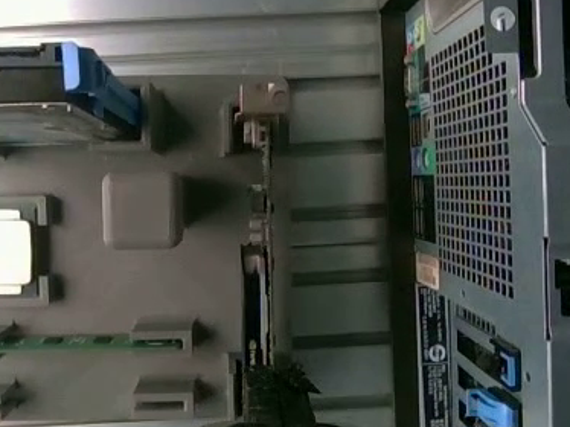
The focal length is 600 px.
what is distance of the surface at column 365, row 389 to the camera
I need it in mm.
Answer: Around 378 millimeters.
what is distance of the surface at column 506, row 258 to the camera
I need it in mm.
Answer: Around 241 millimeters.
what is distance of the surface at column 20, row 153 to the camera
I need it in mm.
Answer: Around 350 millimeters.
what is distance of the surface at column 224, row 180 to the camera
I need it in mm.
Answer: Around 363 millimeters.
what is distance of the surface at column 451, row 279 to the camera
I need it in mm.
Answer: Around 303 millimeters.
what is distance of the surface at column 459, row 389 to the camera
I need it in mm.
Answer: Around 357 millimeters.
